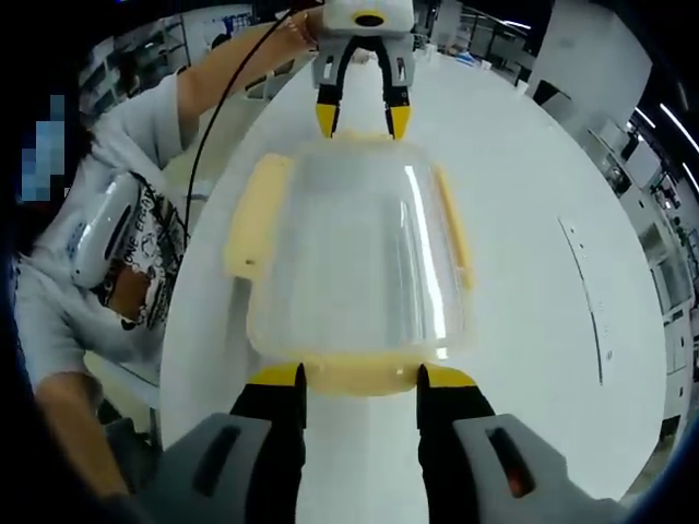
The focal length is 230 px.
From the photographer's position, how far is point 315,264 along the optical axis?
0.738ft

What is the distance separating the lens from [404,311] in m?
0.208

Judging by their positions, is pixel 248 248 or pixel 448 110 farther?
pixel 448 110

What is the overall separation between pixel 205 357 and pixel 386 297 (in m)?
0.188

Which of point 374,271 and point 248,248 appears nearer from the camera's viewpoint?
point 248,248

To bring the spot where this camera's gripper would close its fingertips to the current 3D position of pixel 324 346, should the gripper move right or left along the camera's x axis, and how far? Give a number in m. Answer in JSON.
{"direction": "left", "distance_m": 0.044}

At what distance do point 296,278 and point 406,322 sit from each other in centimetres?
11.2

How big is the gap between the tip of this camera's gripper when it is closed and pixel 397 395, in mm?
74

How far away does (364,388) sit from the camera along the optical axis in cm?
11.2

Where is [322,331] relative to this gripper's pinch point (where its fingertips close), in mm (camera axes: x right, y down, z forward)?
(-46, 2, 68)

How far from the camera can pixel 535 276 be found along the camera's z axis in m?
0.235

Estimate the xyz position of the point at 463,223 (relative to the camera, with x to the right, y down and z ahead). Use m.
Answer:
(0.126, -0.053, 0.264)

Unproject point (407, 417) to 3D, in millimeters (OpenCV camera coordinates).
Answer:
(39, 130, 163)

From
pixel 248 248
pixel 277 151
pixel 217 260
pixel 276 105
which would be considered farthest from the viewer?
pixel 276 105

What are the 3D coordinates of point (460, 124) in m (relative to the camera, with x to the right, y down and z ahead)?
(0.214, -0.308, 0.403)

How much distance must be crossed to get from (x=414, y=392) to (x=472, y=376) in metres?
0.059

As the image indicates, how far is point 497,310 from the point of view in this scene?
8.39 inches

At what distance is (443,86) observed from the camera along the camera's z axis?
0.553 m

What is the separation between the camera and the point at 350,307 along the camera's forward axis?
8.19 inches

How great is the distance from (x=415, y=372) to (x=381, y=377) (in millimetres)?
18

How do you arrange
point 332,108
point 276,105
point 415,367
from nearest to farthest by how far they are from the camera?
point 415,367
point 332,108
point 276,105

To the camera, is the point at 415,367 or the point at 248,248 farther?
the point at 248,248

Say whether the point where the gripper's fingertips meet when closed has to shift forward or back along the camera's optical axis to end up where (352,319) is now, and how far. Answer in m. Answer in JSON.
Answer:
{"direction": "forward", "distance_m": 0.075}

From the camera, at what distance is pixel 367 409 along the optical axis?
166 millimetres

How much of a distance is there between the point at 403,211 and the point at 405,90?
14.0cm

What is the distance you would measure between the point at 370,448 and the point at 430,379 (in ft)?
0.401

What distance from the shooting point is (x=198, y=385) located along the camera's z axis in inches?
6.19
